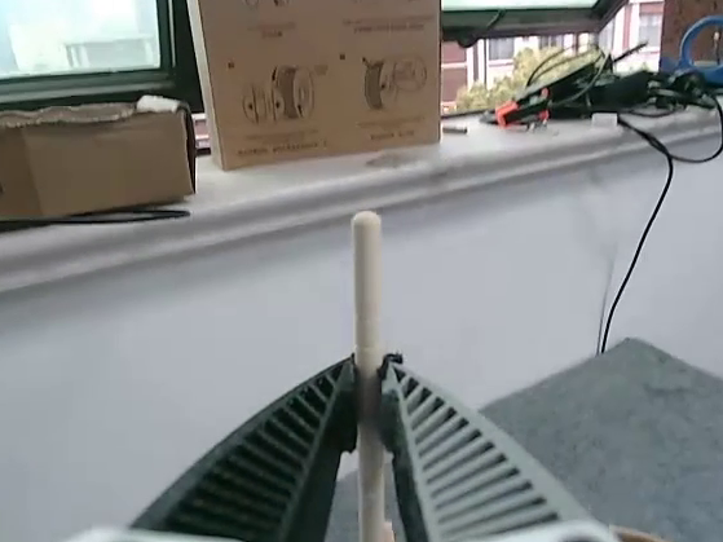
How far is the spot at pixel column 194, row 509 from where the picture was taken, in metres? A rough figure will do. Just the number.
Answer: 0.09
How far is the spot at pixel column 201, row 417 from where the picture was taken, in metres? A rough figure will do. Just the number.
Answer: 0.43
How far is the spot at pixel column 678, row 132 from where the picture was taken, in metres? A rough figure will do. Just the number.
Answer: 0.61
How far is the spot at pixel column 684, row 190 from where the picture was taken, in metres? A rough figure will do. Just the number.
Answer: 0.66
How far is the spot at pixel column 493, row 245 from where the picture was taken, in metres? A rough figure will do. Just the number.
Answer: 0.55
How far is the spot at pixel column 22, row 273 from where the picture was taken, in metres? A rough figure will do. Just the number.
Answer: 0.32
